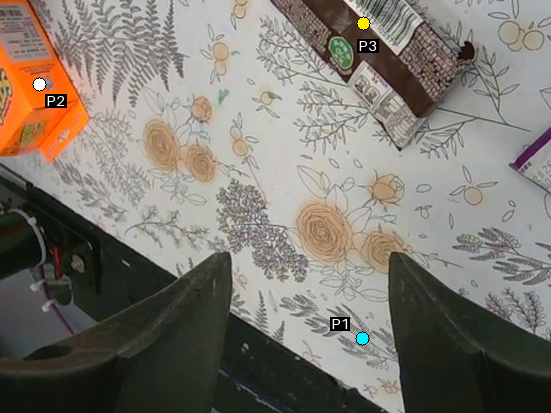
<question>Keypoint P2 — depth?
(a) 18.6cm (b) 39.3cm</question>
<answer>b</answer>
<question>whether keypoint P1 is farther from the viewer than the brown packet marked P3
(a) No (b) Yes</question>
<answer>b</answer>
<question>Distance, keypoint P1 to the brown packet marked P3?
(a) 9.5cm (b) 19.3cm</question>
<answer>b</answer>
